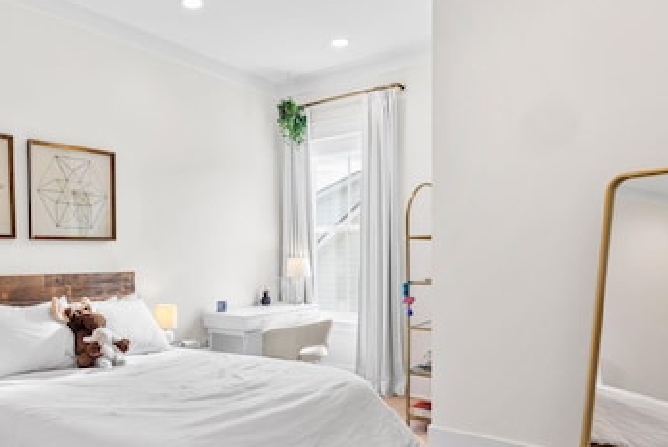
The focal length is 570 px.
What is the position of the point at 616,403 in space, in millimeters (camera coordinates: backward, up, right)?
(-2770, -834, 1283)

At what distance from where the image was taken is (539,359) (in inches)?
127

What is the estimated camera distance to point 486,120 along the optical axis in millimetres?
3447

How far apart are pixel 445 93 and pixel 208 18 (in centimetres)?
176

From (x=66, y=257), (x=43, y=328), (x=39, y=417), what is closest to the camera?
(x=39, y=417)

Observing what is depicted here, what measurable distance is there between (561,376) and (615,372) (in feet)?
1.32

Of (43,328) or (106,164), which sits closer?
(43,328)

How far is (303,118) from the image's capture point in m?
5.46

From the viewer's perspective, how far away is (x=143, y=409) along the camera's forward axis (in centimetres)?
217

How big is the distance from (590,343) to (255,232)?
10.2 feet

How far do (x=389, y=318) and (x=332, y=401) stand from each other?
8.33 ft

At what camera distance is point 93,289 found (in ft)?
12.2

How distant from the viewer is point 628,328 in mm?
2780

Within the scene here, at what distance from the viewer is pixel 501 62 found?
11.2 feet

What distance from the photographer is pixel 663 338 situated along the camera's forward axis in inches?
106

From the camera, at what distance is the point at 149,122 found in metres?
4.28

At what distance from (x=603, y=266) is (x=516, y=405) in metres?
0.95

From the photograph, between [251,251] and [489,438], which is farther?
[251,251]

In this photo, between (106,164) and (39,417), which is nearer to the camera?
(39,417)

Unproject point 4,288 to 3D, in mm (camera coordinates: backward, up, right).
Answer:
(-3207, -385, -1967)

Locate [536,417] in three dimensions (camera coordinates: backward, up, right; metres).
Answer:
(-3.23, -1.06, 1.08)

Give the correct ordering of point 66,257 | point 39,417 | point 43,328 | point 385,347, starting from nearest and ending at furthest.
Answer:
point 39,417, point 43,328, point 66,257, point 385,347

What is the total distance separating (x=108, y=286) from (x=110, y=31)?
1.80 meters
